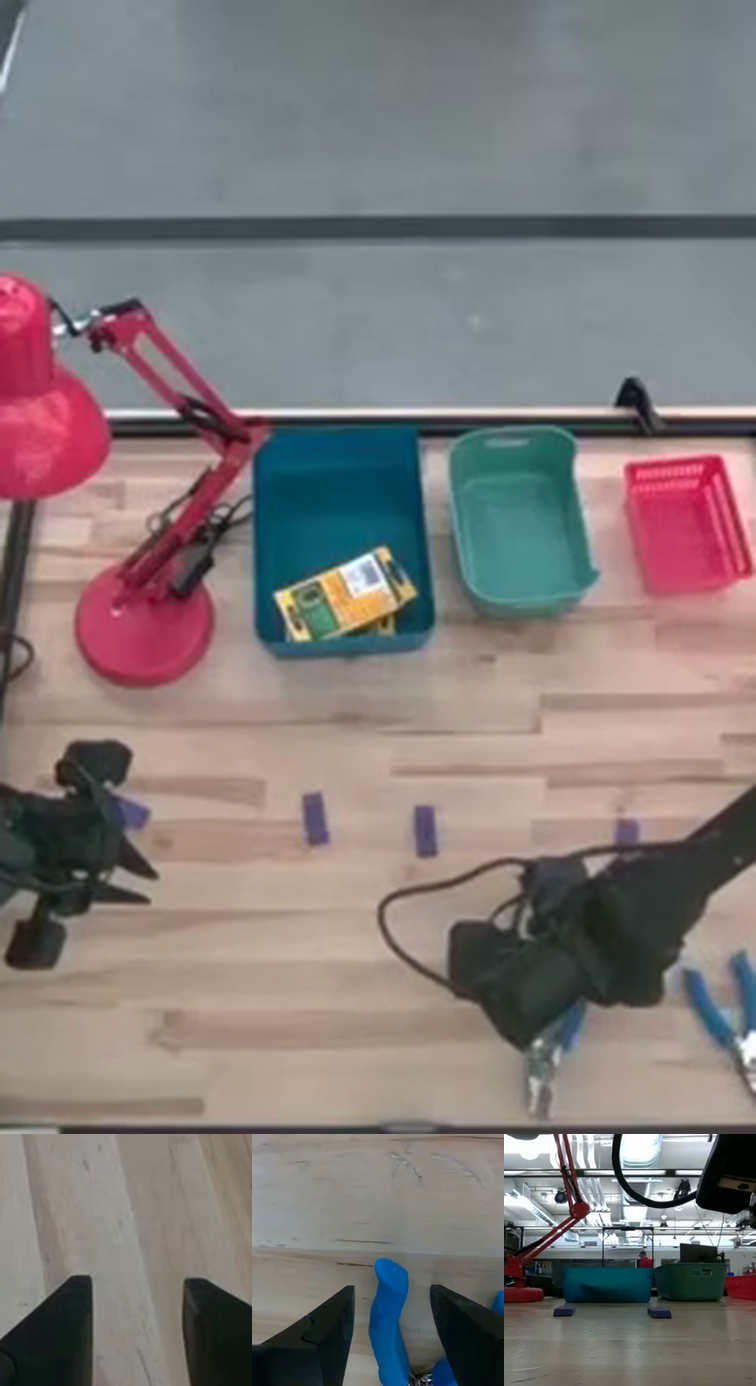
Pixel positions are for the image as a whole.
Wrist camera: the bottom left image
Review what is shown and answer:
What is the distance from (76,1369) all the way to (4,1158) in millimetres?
193

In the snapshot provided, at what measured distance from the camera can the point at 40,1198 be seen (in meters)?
0.254

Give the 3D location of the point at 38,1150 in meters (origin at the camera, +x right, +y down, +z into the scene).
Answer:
(-0.042, -0.052, 0.261)

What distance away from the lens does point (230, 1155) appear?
0.285m

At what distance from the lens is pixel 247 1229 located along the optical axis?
0.273 m

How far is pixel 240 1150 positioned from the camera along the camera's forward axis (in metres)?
0.288

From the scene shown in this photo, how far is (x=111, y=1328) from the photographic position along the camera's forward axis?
0.794ft

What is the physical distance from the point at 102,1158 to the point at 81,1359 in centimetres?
19.3

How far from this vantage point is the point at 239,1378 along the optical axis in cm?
7.9

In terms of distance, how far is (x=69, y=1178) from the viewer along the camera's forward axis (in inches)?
10.27

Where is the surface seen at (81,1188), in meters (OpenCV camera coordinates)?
(-0.021, -0.034, 0.260)

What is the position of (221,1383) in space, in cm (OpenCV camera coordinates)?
(1.4, 1.8, 8.6)

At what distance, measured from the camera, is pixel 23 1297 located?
23.8cm

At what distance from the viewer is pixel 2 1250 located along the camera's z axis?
24.2cm

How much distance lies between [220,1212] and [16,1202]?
9.8 centimetres
